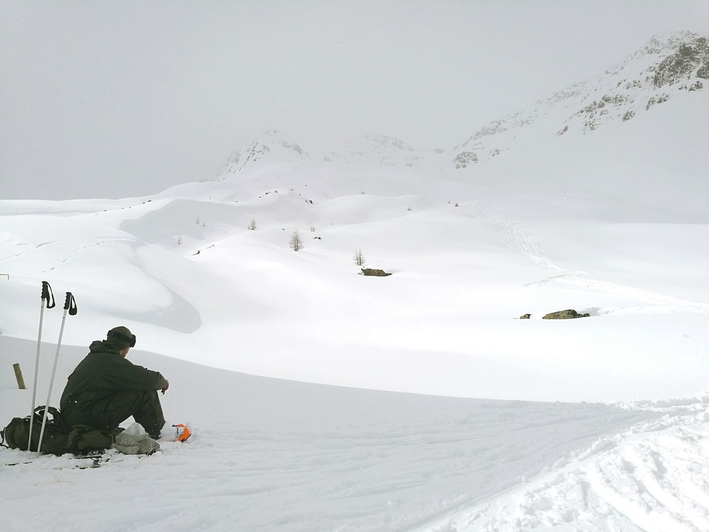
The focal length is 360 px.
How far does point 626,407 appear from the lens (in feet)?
15.1

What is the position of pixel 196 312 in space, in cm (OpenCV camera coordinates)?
(-504, 150, 1166)

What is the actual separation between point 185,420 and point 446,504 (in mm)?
3053

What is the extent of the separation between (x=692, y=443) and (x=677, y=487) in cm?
104

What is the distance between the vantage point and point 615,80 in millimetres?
68375

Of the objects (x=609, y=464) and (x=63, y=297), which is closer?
(x=609, y=464)

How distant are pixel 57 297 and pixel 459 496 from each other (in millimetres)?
9646

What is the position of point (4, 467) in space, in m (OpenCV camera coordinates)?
(-2.78, 1.60, 2.89)

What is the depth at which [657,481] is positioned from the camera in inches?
111

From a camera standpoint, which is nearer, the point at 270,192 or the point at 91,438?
the point at 91,438

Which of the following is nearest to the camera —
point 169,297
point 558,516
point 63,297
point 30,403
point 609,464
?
point 558,516

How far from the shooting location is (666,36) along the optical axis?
69.2 m

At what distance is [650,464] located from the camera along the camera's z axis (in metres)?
3.06

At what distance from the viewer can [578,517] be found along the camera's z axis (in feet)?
8.11

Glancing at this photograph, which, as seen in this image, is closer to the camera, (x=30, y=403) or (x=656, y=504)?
(x=656, y=504)

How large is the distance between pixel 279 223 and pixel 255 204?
4742 millimetres

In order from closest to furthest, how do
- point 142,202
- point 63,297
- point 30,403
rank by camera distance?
point 30,403 < point 63,297 < point 142,202

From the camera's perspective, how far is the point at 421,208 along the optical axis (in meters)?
41.3

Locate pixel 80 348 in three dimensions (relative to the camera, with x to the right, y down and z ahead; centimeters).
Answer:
(-448, 134, 595)

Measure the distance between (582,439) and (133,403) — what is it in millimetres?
4424

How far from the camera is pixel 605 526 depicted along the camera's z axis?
7.80 feet

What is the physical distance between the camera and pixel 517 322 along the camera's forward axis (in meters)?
9.09

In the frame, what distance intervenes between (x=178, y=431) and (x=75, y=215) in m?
36.8
